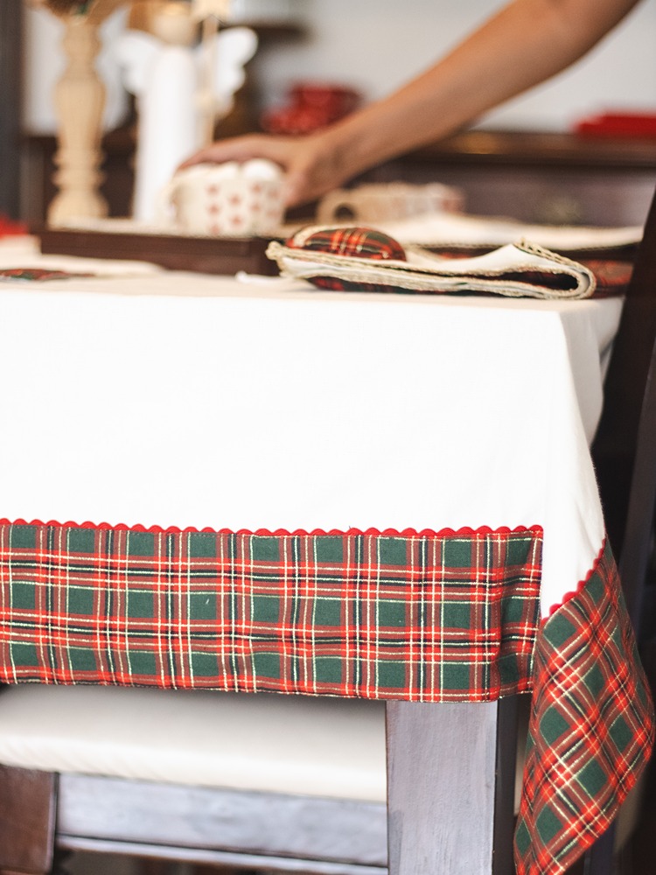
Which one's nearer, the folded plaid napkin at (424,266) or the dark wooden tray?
the folded plaid napkin
